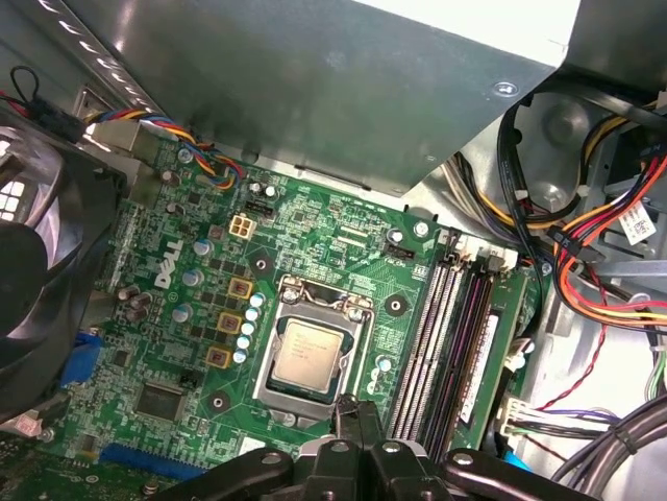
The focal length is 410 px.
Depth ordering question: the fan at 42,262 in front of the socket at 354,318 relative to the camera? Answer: Yes.
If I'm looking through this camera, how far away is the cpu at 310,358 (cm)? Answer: 21.4 cm.
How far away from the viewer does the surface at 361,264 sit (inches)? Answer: 8.9 in.
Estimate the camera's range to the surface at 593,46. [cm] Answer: 21.1 cm.
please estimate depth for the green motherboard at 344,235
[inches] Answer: 8.9 in.
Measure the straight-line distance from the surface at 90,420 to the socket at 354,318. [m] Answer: 0.148 m.
